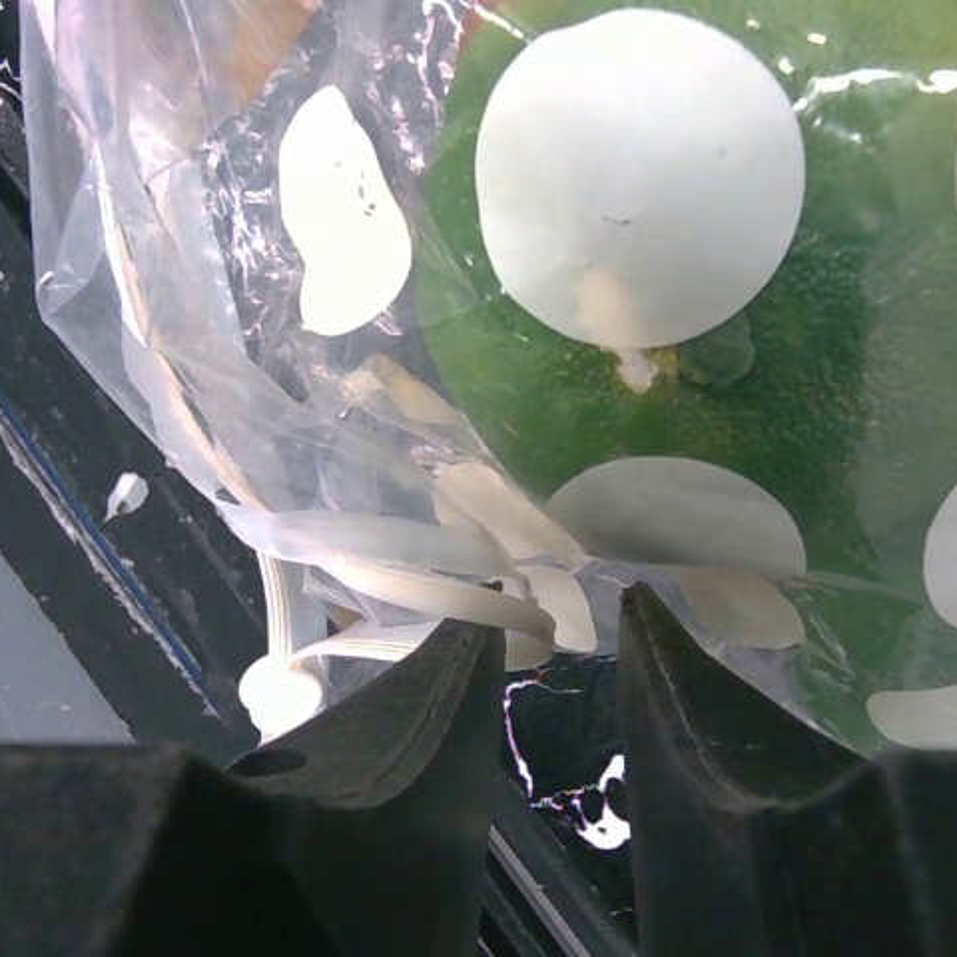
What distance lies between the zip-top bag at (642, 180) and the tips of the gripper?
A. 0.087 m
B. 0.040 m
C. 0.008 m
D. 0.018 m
A
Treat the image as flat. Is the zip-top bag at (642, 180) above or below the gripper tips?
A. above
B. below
A
